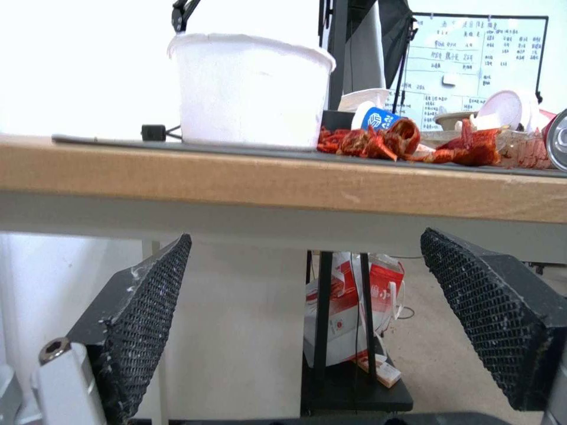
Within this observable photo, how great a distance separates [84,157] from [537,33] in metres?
3.36

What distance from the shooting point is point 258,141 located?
306 mm

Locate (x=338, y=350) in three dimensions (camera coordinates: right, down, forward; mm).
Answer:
(224, 404, 1162)

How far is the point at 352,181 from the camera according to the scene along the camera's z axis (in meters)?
0.15

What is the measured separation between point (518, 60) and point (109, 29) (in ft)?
9.99

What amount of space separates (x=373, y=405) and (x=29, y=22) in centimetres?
136.5

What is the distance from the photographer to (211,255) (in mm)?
928

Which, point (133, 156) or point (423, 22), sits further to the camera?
point (423, 22)

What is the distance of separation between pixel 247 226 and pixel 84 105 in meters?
0.85

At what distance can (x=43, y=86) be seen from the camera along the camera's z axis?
0.78m

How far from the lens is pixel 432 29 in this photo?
2.40 metres

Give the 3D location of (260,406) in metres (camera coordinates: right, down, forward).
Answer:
(-0.079, 0.506, 1.021)

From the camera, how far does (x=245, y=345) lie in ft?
3.23

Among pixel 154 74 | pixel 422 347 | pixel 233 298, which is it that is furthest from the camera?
pixel 422 347

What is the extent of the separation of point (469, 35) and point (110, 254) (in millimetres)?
2872

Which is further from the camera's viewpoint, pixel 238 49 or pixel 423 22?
pixel 423 22

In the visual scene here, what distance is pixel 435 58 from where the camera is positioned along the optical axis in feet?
8.02

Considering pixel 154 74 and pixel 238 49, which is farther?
pixel 154 74

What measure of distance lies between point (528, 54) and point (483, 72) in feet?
1.22

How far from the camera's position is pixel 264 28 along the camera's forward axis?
2.450ft

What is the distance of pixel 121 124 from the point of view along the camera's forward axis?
32.23 inches

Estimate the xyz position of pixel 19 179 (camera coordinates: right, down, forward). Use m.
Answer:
(-0.144, -0.015, 0.156)

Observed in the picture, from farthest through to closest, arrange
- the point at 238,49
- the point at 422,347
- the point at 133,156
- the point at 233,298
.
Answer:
1. the point at 422,347
2. the point at 233,298
3. the point at 238,49
4. the point at 133,156
